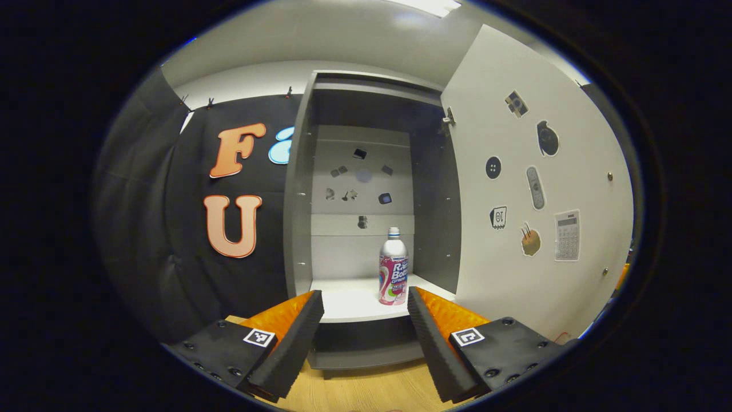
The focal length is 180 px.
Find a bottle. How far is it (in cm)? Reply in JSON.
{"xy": [392, 256], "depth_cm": 34.9}
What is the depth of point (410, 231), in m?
0.601
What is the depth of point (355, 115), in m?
0.524
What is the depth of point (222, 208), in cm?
58.1
